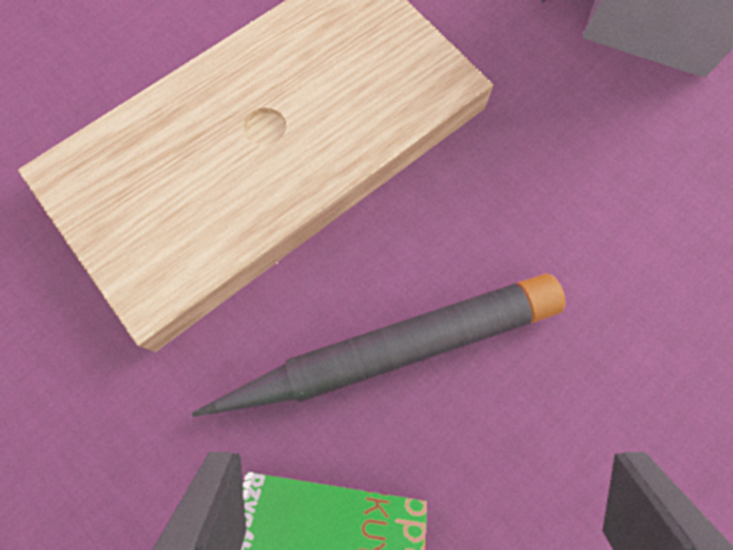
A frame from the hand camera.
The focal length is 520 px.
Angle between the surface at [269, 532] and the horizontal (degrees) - 33 deg
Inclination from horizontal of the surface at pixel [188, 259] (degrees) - 0 deg
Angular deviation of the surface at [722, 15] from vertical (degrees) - 0 deg
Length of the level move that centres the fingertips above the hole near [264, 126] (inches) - 5.0 inches
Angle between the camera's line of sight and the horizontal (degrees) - 73 deg
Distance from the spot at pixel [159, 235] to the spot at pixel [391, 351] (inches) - 3.4 inches
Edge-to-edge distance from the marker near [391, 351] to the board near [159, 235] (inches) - 1.0 inches
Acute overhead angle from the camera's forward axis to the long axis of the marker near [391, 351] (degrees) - 72 deg
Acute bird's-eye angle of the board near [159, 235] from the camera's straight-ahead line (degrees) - 51 deg
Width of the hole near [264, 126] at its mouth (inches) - 0.6 inches
